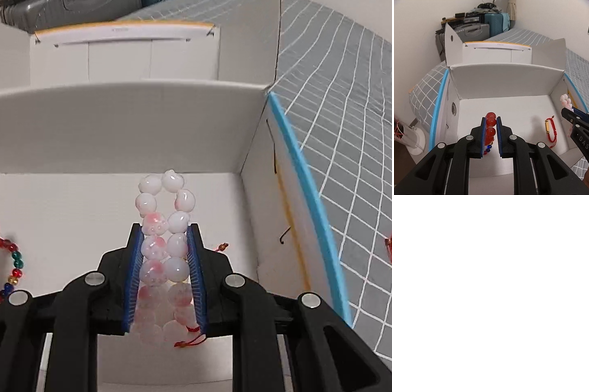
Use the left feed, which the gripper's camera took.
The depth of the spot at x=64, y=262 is 21.6 centimetres.
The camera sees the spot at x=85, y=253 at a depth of 22.4 centimetres.
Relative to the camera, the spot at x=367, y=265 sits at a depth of 24.2 centimetres.
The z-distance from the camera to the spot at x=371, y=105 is 45.9 centimetres.
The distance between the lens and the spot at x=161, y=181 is 12.5 centimetres.
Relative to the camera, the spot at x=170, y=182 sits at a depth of 12.4 centimetres.
